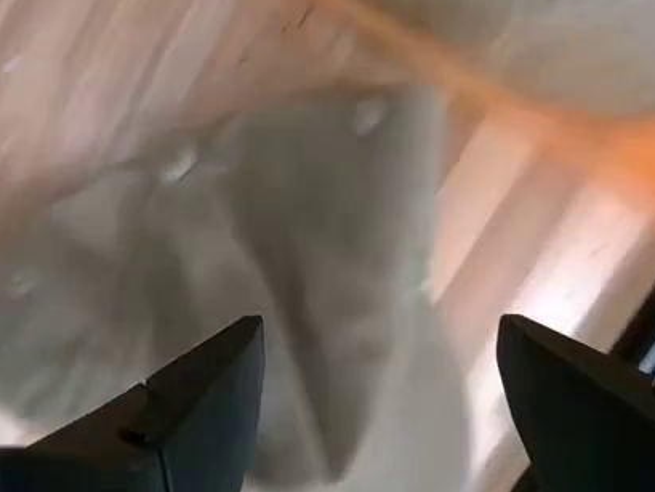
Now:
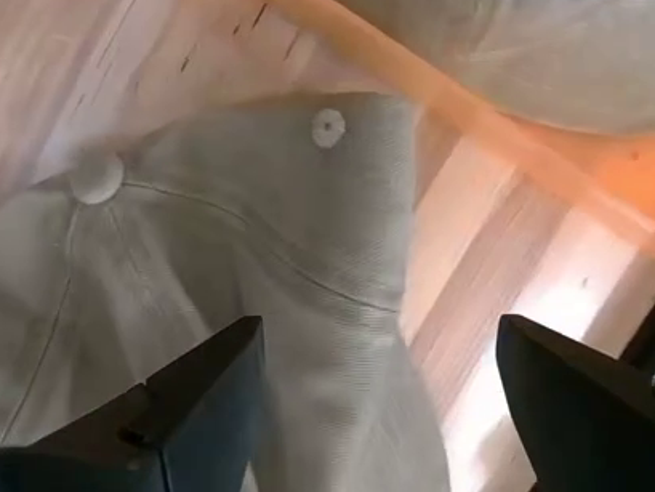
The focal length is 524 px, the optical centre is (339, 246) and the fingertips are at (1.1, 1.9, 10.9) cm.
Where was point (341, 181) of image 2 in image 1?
[373, 170]
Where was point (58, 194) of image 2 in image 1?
[140, 172]
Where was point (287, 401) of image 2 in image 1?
[328, 345]
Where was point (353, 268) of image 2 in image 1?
[381, 243]
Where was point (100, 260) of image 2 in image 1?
[175, 228]
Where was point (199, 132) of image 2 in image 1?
[256, 118]
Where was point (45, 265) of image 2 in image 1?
[130, 230]
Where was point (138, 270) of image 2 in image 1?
[208, 236]
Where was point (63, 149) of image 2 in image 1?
[143, 133]
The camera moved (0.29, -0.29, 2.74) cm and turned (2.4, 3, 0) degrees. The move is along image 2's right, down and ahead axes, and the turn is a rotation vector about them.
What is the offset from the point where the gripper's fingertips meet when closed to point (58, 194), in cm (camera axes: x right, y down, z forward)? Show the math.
In image 1: (140, 172)
Lens distortion: small
Without the rotation = (140, 172) rotated by (-2.4, -3, 0) degrees = (109, 193)
Shift in x = 109 - 58 = 51 px
Pixels from centre = 109 - 339 = -230 px
Depth = (focal length * move right - pixels from centre * move ahead) / shift = (524 * 0.29 - (-230) * 2.74) / 51 = (151.96 - (-630.2)) / 51 = 782.16 / 51 = 15.3 cm
Right of the camera = (x - centre x) * depth / focal length = (58 - 339) * 15.3 / 524 = -8.2 cm
Down from the camera = (y - centre y) * depth / focal length = (194 - 246) * 15.3 / 524 = -1.5 cm
Offset = (right, down, depth) - fingertips = (-8.2, -1.5, 15.3) - (1.1, 1.9, 10.9) = (-9.3, -3.4, 4.4) cm
Between the fingers? no
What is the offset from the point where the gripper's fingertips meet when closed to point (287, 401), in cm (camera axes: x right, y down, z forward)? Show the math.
In image 1: (328, 345)
Lens distortion: small
Without the rotation = (328, 345) rotated by (-2.4, -3, 0) degrees = (300, 368)
Shift in y = 368 - 401 = -33 px
Pixels from centre = 368 - 246 = 122 px
Depth = (focal length * move down - pixels from centre * move ahead) / shift = (524 * (-0.29) - 122 * 2.74) / (-33) = (-151.96 - 334.28) / (-33) = -486.24 / (-33) = 14.7 cm
Right of the camera = (x - centre x) * depth / focal length = (287 - 339) * 14.7 / 524 = -1.5 cm
Down from the camera = (y - centre y) * depth / focal length = (401 - 246) * 14.7 / 524 = 4.3 cm
Offset = (right, down, depth) - fingertips = (-1.5, 4.3, 14.7) - (1.1, 1.9, 10.9) = (-2.6, 2.4, 3.8) cm
Between the fingers? no
